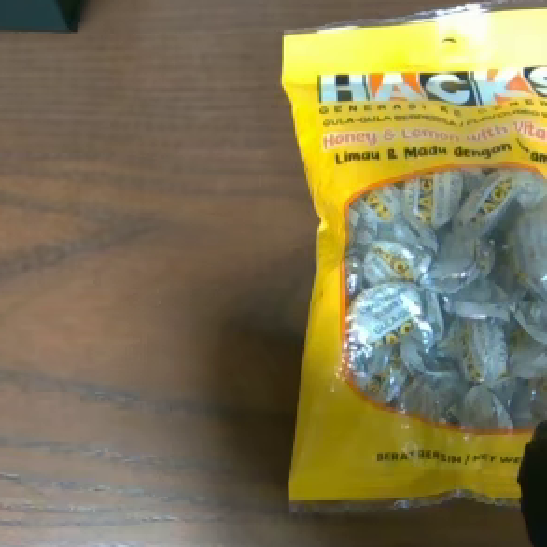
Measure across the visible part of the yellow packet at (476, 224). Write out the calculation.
Real size ~ 16.8 cm
Edge pixels: (461, 7), (496, 500)
Size in the image = sqrt((496 - 461)**2 + (500 - 7)**2) = 494 px
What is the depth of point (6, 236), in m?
0.230
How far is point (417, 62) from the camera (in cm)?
22.1
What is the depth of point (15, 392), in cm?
20.7
